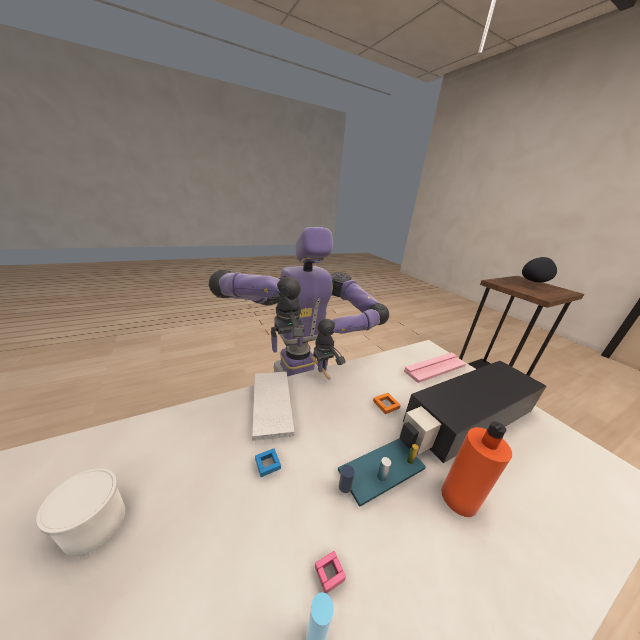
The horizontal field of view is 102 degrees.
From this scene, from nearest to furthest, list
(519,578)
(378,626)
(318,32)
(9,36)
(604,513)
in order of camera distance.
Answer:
(378,626) < (519,578) < (604,513) < (318,32) < (9,36)

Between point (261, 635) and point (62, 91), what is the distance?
23.570 feet

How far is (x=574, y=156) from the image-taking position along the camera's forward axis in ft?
9.65

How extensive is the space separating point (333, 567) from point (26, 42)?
7.41 metres

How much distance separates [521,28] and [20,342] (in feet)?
20.10

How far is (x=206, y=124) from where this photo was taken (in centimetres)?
532.3

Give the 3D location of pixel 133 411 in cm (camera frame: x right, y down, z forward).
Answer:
(-125.0, 61.3, 171.7)

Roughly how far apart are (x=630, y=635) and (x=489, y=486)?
1.25 m

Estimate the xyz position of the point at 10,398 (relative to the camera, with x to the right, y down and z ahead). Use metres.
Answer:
(-2.094, 0.531, 1.733)

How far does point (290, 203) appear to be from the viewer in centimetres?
679.9

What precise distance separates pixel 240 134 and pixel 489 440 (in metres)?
7.05

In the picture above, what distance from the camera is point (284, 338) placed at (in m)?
1.11

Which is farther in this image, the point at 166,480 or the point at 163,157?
the point at 163,157

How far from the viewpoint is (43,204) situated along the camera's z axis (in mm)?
4741

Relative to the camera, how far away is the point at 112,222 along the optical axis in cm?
530.0

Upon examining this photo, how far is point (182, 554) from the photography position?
499 mm

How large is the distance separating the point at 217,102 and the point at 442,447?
7.06m

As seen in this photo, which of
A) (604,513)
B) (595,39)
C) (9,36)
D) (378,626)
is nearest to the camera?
(378,626)

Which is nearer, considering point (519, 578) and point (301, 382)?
point (519, 578)

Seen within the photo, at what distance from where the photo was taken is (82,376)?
1972 mm

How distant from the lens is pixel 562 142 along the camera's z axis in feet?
9.88

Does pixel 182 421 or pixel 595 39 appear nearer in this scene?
pixel 182 421

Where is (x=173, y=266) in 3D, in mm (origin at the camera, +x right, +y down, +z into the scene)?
(-2649, -967, 4631)
